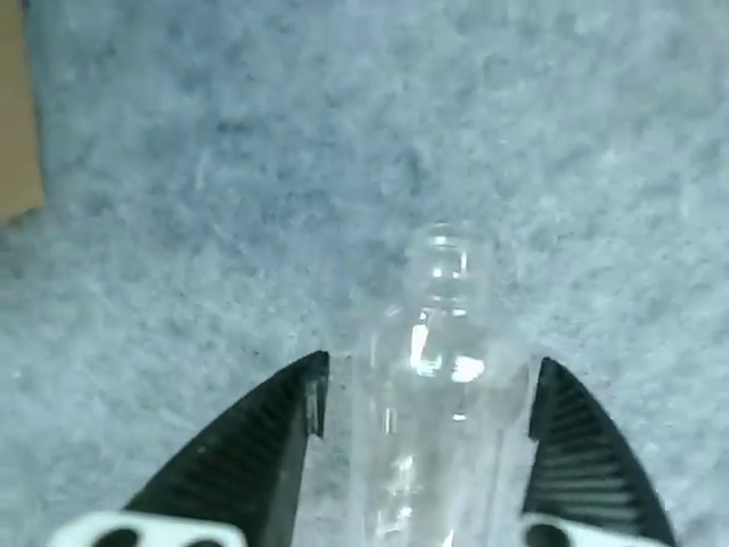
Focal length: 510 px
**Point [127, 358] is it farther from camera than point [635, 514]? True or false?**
true

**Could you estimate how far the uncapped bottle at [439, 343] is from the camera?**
0.136 m

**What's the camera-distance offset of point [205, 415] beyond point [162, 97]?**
0.038 m

